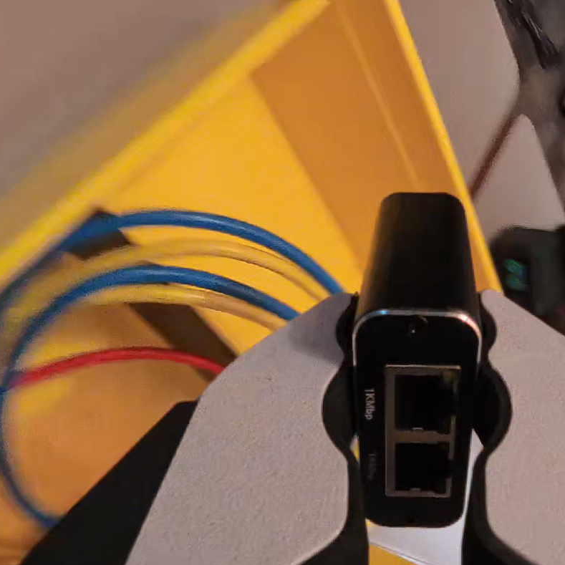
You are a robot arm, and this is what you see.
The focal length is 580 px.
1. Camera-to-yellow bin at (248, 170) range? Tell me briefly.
33.7 cm, roughly.
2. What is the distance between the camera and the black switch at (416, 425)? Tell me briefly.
It's roughly 10.0 cm from the lens.
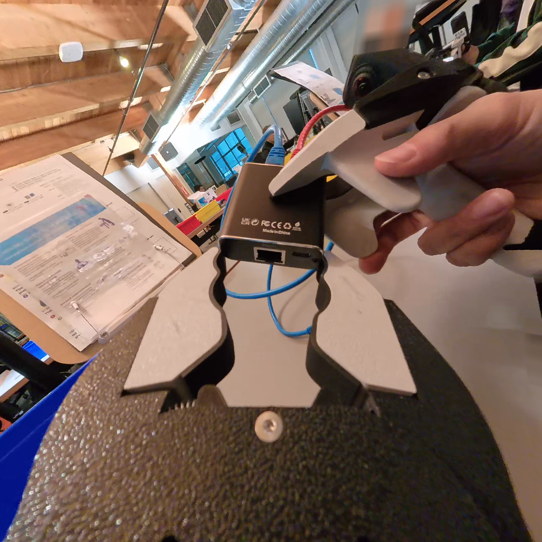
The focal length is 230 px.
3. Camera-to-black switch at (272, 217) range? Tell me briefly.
11.8 cm, roughly.
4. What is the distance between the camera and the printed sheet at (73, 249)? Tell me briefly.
It's roughly 47.5 cm from the lens.
